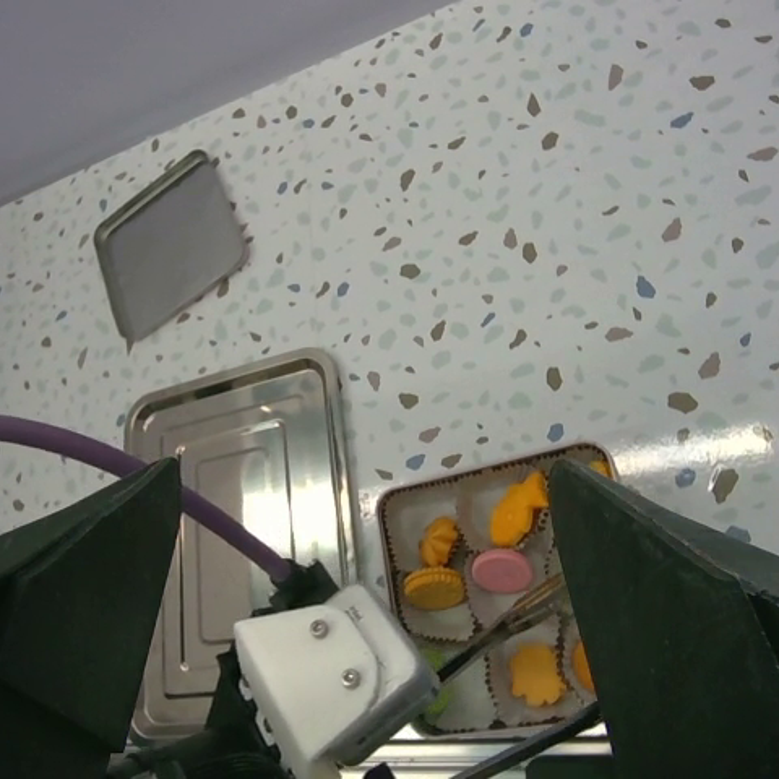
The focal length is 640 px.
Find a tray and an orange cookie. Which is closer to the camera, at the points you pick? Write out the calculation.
Tray: at (253, 430), depth ≈ 63.4 cm
Orange cookie: at (430, 588), depth ≈ 48.1 cm
Comparison: 48.1 < 63.4
Answer: orange cookie
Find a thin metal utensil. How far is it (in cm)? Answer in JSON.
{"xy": [539, 604], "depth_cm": 46.8}
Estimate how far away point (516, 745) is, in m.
0.45
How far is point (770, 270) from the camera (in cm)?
47.9
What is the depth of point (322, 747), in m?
0.19
